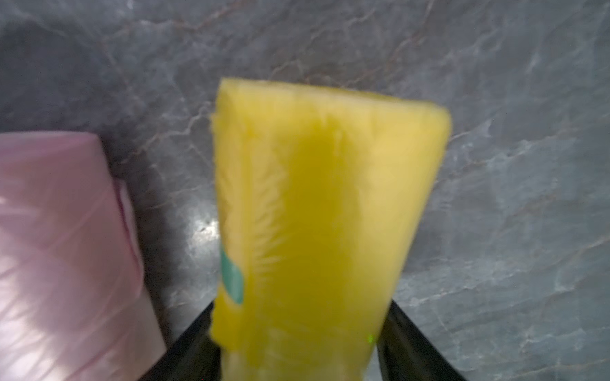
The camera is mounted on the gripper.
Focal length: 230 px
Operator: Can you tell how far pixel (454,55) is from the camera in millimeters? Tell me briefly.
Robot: 74 millimeters, roughly.
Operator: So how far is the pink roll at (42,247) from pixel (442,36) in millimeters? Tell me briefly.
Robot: Around 129 millimeters, point to point.
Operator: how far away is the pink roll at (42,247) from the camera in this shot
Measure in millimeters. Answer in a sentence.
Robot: It's 61 millimeters away.
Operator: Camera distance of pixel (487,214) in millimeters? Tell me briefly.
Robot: Around 99 millimeters.
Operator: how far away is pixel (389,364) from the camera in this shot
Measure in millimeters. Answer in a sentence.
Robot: The depth is 82 millimeters.
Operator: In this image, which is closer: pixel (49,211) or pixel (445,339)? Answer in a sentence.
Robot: Pretty sure it's pixel (49,211).
